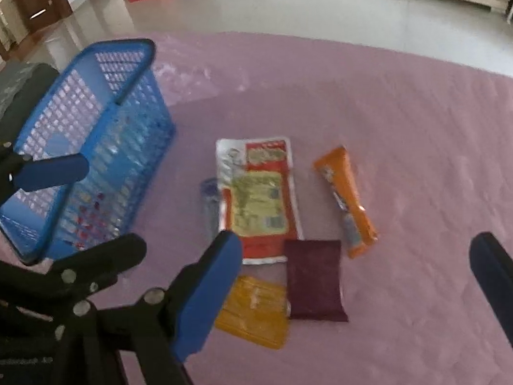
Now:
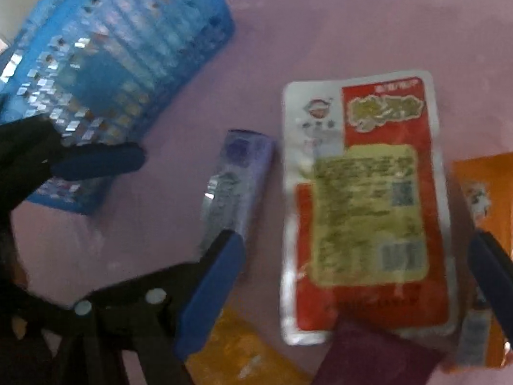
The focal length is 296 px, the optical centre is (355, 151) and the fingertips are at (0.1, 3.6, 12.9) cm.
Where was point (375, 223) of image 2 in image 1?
[261, 206]
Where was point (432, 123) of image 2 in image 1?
[289, 162]
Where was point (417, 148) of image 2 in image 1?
[281, 173]
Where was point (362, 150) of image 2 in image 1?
[255, 173]
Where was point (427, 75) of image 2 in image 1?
[287, 139]
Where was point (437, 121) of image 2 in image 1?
[291, 160]
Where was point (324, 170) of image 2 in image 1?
[236, 182]
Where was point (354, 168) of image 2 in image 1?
[251, 180]
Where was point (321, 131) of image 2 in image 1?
[235, 164]
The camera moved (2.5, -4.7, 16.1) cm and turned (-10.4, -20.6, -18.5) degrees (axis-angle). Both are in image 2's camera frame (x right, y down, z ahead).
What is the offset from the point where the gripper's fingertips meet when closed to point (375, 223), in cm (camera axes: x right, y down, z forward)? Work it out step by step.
Same point in image 1: (261, 206)
Lens distortion: small
With the camera's turn undone = (261, 206) rotated by (10.4, 20.6, 18.5) degrees = (366, 137)
Shift in y = 137 − 223 = -86 px
Pixels from centre = 137 − 151 = -14 px
Depth = (focal length × move down − pixels from centre × move ahead) ÷ shift = (296 × (-4.7) − (-14) × 16.1) ÷ (-86) = (-1391.2 − (-225.4)) ÷ (-86) = -1165.8 ÷ (-86) = 13.6 cm
Right of the camera = (x − centre x) × depth ÷ focal length = (375 − 355) × 13.6 ÷ 296 = 0.9 cm
Down from the camera = (y − centre y) × depth ÷ focal length = (223 − 151) × 13.6 ÷ 296 = 3.3 cm
Offset = (right, down, depth) − fingertips = (0.9, 3.3, 13.6) − (0.1, 3.6, 12.9) = (0.8, -0.3, 0.7) cm
Between the fingers? maybe
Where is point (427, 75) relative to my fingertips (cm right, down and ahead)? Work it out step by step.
Same point in image 1: (287, 139)
Lens distortion: too large to triangulate
Depth by eye ≈ 17.1 cm
Right of the camera ≈ 4.3 cm
Down from the camera ≈ -4.6 cm
Offset = (right, down, depth) − fingertips = (4.3, -4.6, 17.1) − (0.1, 3.6, 12.9) = (4.2, -8.2, 4.2) cm
Between the fingers? no
